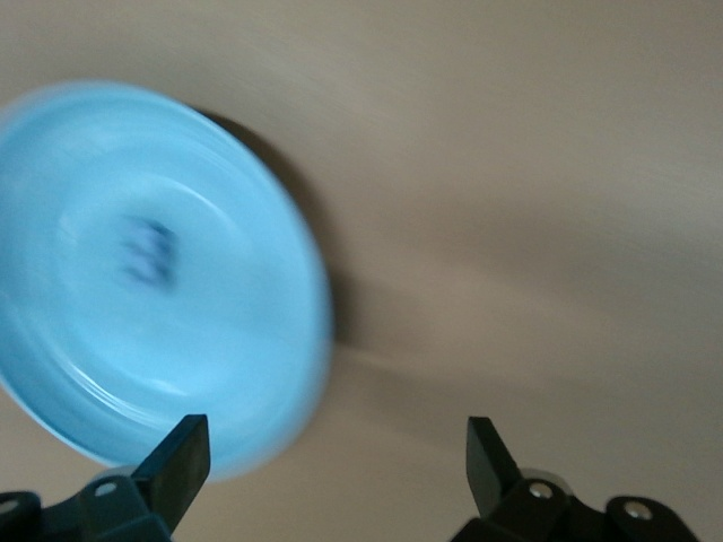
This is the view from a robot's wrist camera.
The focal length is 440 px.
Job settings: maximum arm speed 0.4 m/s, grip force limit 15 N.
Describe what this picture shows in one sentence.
A blurry light blue plate with a dark mark in its middle sits over a plain beige-brown surface, with two black gripper fingers at the bottom of the view.
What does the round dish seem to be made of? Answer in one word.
Plastic
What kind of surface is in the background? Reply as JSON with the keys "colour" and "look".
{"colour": "beige-brown", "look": "plain and smooth"}
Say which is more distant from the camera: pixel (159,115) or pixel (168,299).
pixel (168,299)
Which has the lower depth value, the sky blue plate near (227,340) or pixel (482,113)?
pixel (482,113)
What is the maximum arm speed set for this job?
0.4 m/s
